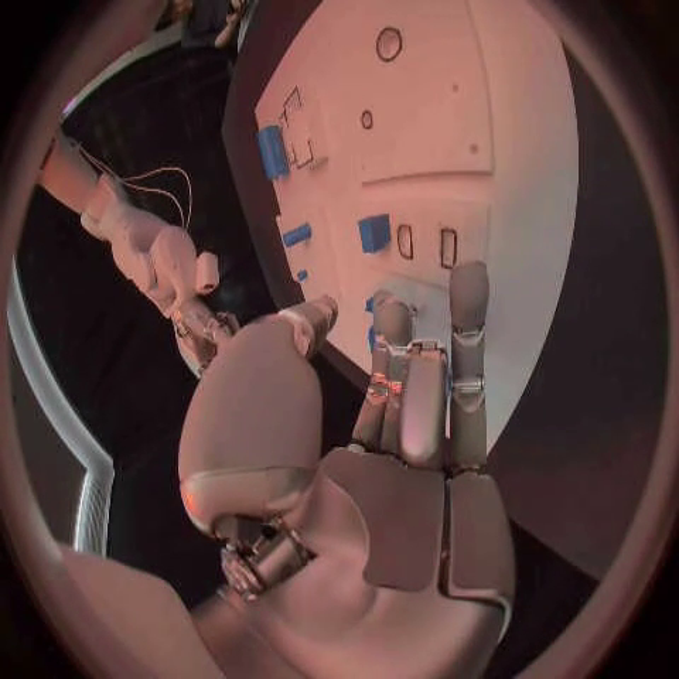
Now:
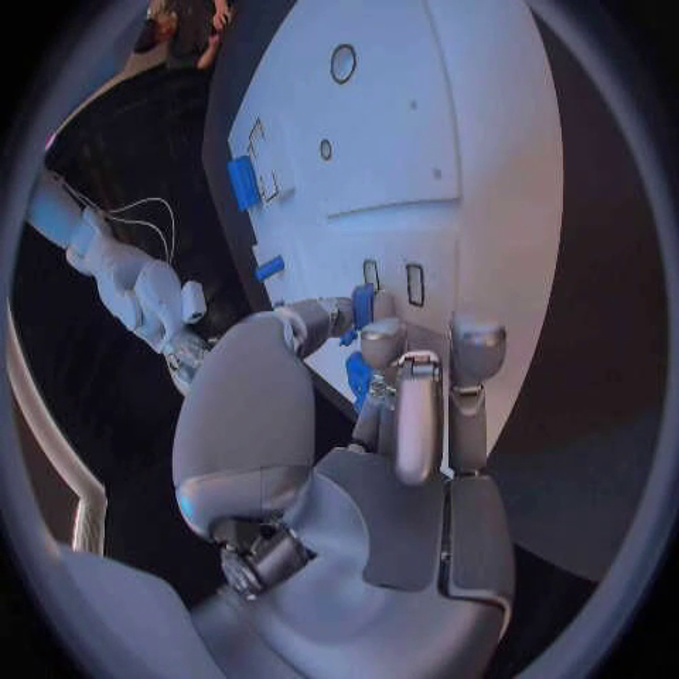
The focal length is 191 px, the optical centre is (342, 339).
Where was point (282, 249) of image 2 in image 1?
[310, 217]
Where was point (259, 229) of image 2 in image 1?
[284, 199]
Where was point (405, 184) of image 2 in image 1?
[443, 156]
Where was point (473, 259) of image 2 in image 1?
[501, 228]
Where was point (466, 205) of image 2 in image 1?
[496, 180]
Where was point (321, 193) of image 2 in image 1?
[359, 160]
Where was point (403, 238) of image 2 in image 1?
[438, 205]
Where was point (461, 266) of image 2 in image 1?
[491, 234]
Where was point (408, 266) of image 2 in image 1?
[442, 230]
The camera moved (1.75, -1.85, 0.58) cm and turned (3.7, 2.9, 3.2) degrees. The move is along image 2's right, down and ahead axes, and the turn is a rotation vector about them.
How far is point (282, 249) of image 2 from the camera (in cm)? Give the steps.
Match in image 1: (310, 217)
Lens distortion: too large to triangulate
Depth ~ 24.1 cm
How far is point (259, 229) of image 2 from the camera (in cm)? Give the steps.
Match in image 1: (284, 199)
Lens distortion: too large to triangulate
Depth ~ 27.9 cm
